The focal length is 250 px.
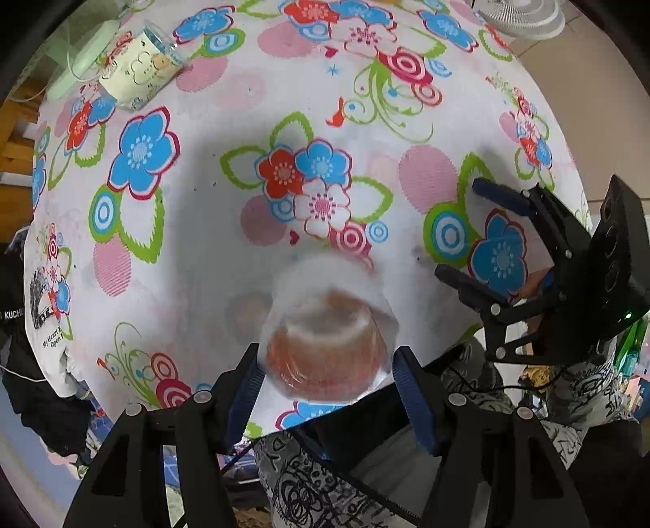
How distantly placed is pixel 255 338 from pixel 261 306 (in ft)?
0.087

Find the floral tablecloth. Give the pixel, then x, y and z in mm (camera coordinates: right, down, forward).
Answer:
[228, 252], at (-73, -23, 174)

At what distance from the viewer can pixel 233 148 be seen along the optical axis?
6.37 inches

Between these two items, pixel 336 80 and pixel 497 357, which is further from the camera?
pixel 336 80

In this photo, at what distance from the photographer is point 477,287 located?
0.139 metres

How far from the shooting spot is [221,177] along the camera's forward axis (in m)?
0.165

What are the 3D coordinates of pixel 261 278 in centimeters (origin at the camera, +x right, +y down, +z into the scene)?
(-4.8, -0.4, 17.9)

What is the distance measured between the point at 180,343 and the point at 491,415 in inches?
8.48

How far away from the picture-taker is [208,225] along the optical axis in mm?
169

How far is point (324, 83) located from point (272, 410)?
0.924 ft

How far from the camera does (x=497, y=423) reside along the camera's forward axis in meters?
0.061

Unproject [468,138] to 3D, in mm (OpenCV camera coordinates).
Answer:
(129, -133, 173)

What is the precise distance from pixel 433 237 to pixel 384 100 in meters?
0.123

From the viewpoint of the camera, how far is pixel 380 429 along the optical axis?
0.390m

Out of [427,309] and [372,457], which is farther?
[372,457]

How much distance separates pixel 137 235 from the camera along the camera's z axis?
0.164 metres

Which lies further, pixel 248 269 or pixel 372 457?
pixel 372 457

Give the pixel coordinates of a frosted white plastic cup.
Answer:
(329, 349)

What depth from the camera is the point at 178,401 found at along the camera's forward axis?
187 millimetres
